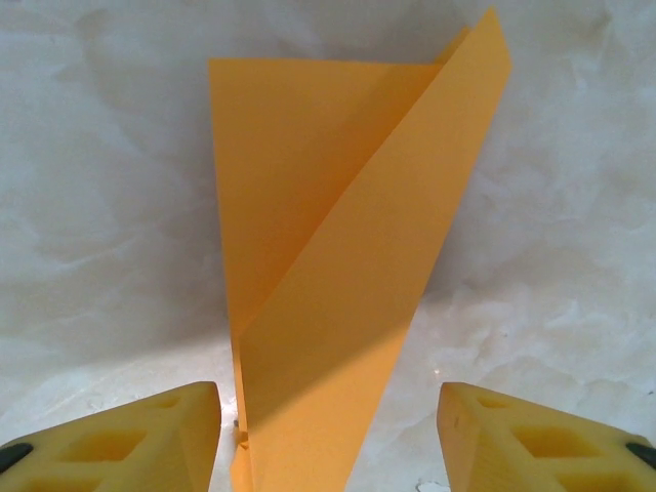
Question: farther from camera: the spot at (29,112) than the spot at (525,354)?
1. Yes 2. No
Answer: 2.

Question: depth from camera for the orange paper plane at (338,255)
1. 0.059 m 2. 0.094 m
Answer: 2.

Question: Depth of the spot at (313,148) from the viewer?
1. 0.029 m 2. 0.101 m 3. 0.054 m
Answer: 2.

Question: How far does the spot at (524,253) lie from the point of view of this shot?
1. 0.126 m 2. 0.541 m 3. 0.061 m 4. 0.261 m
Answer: 1.

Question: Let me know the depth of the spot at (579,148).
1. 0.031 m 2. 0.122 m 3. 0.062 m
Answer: 2.

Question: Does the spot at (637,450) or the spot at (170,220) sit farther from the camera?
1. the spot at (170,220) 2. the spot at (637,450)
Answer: 1.

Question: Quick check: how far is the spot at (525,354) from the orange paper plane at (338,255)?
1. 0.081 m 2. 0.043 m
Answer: 1.

